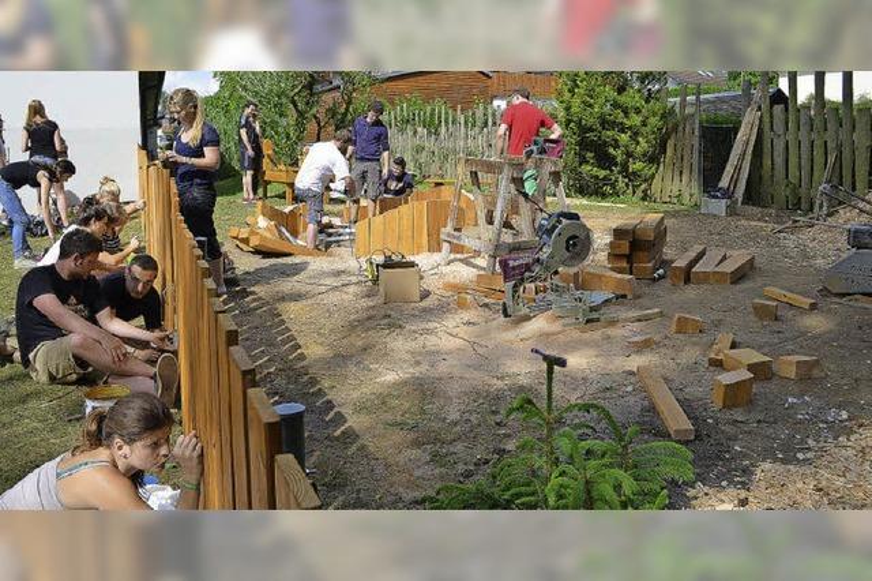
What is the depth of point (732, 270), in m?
9.16
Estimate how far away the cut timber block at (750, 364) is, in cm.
626.2
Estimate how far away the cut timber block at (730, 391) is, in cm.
576.6
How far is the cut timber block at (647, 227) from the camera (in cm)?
922.7
